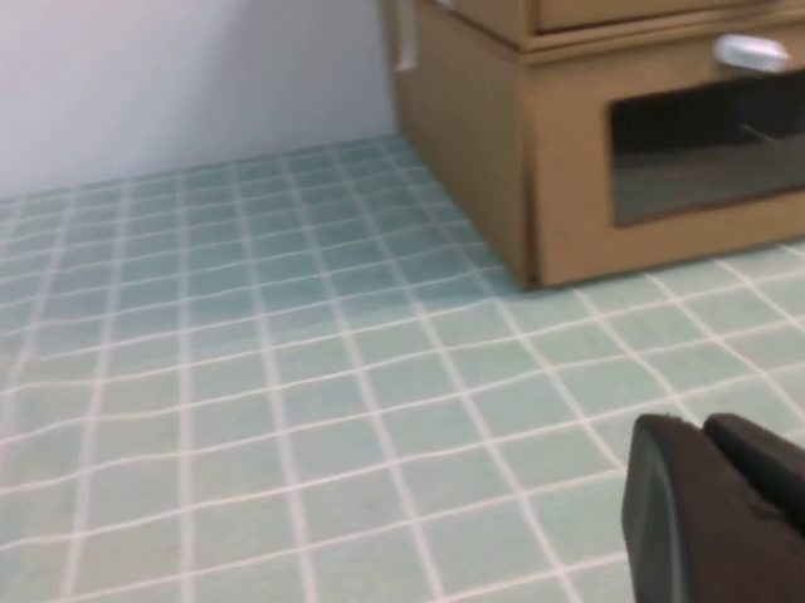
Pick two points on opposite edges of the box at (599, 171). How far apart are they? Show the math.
Real span ≈ 13.9 cm
Endpoints: (599, 44), (599, 275)
Apparent span = 275 - 44 = 231 px
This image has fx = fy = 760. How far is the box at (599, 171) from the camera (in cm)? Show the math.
Depth = focal length × real span / apparent span = 760 × 13.9 / 231 = 45.7 cm
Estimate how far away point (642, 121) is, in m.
0.440
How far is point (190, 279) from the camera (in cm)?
53.2
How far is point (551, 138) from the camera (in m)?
0.424
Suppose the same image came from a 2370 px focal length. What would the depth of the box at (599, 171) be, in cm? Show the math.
Depth = focal length × real span / apparent span = 2370 × 13.9 / 231 = 142.6 cm
